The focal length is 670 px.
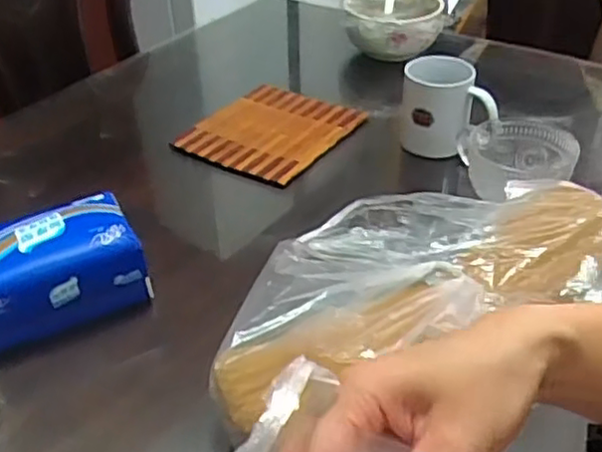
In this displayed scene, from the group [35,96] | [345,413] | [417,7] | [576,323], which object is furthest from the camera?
[35,96]

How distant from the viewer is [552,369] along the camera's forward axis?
12.06 inches

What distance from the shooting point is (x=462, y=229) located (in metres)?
0.58

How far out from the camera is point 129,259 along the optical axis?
24.08 inches

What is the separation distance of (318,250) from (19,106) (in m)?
0.89

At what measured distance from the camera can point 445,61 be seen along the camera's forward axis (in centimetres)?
84.9

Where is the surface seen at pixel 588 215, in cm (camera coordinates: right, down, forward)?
(24.2, -0.9, 57.2)

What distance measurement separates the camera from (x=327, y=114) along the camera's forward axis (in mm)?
928

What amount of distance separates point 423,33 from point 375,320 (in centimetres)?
69.5

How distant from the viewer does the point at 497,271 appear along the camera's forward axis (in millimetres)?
552

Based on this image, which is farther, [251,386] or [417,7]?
[417,7]

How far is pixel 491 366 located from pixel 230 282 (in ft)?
5.83

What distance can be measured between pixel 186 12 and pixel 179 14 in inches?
0.81

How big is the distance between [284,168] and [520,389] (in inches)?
22.84

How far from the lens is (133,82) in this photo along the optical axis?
1370 mm

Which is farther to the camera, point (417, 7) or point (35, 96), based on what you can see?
point (35, 96)

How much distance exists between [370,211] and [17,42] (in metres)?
0.82

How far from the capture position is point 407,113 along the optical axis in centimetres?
86.1

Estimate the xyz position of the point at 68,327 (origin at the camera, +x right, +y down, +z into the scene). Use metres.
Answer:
(-0.213, 0.092, 0.612)

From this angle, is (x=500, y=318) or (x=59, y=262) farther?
(x=59, y=262)

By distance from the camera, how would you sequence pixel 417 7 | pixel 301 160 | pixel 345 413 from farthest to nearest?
1. pixel 417 7
2. pixel 301 160
3. pixel 345 413

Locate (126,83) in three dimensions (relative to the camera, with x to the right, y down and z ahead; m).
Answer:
(-0.355, -0.291, 1.365)

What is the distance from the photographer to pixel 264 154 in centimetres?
86.1
